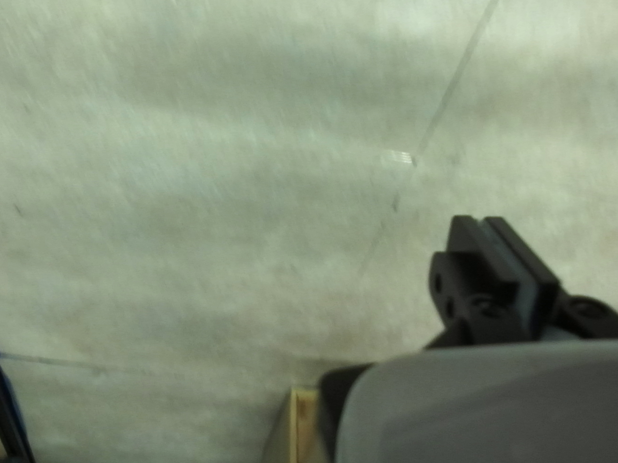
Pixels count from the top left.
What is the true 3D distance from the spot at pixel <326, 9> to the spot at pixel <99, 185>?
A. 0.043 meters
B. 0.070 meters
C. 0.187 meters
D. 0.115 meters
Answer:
C
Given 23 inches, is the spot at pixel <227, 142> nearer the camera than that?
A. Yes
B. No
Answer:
A
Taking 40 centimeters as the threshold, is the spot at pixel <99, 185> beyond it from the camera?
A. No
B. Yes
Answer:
A
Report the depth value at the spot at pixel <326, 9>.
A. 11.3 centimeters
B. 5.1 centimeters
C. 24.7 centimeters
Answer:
C
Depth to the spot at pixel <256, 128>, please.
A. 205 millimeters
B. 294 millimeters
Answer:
B
